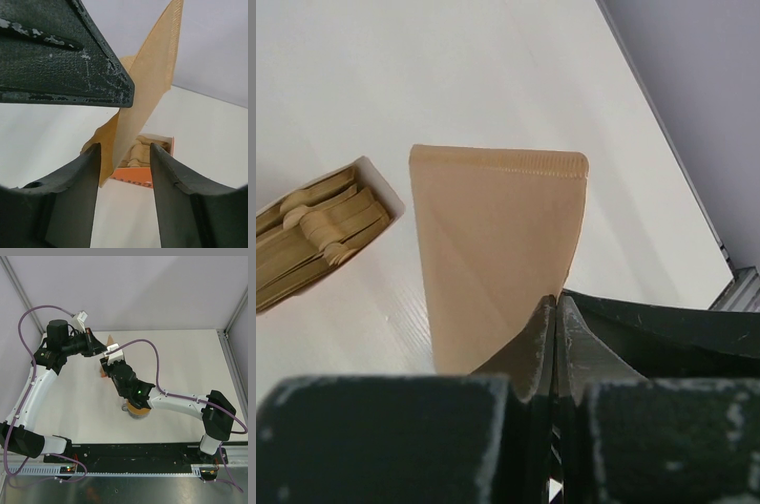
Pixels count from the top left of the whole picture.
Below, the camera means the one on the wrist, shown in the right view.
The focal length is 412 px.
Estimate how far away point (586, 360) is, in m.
0.09
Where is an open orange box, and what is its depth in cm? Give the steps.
Position in the image: (304, 236)
Opposite edges: (278, 200), (327, 275)
Size in the image = sqrt((327 - 278)^2 + (275 - 200)^2) = 90 px
Real size: about 6.4 cm
Depth = focal length * real size / size in the image = 412 * 6.4 / 90 = 29.3 cm
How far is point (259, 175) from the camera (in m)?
0.38
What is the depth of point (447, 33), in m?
0.54
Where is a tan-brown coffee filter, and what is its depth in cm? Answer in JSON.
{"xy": [497, 243], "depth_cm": 17.5}
